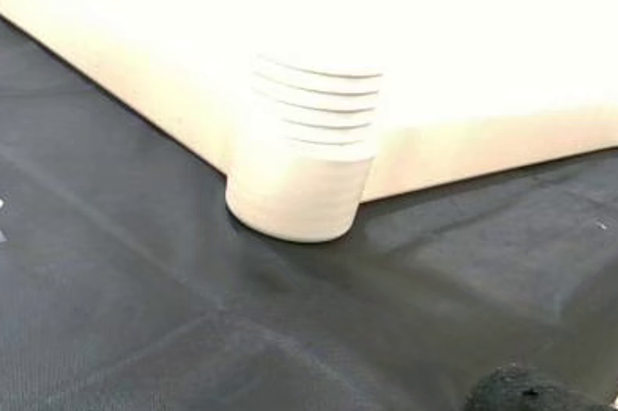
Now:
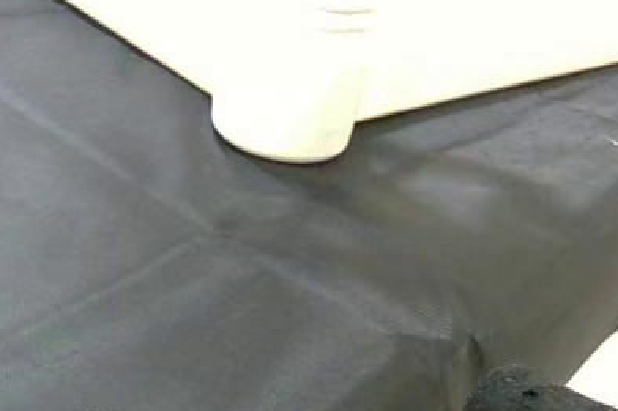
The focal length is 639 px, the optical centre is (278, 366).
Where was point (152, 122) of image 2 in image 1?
[170, 200]
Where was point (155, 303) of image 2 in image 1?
[167, 377]
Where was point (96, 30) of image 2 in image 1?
[122, 110]
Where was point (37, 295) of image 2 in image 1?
[59, 367]
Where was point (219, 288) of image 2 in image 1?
[227, 364]
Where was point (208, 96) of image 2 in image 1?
[224, 176]
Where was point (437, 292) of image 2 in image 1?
[430, 371]
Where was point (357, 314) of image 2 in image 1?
[354, 391]
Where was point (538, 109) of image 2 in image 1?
[532, 192]
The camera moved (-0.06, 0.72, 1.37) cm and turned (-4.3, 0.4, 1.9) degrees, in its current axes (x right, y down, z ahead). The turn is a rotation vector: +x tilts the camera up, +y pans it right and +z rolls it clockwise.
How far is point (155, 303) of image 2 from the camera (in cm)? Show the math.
Match in image 1: (167, 377)
Lens distortion: small
Without the rotation = (167, 377) rotated by (4.3, -0.4, -1.9) degrees = (162, 333)
Shift in y = 333 - 303 = 30 px
Pixels from centre = 333 - 366 = -33 px
Depth = (focal length * move down - pixels from centre * move ahead) / shift = (639 * 0.72 - (-33) * 1.37) / 30 = (460.08 - (-45.21)) / 30 = 505.29 / 30 = 16.8 cm
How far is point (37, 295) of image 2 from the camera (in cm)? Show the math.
Match in image 1: (59, 367)
Lens distortion: small
Without the rotation = (59, 367) rotated by (4.3, -0.4, -1.9) degrees = (53, 326)
Shift in y = 326 - 295 = 31 px
Pixels from centre = 326 - 366 = -40 px
Depth = (focal length * move down - pixels from centre * move ahead) / shift = (639 * 0.72 - (-40) * 1.37) / 31 = (460.08 - (-54.8)) / 31 = 514.88 / 31 = 16.6 cm
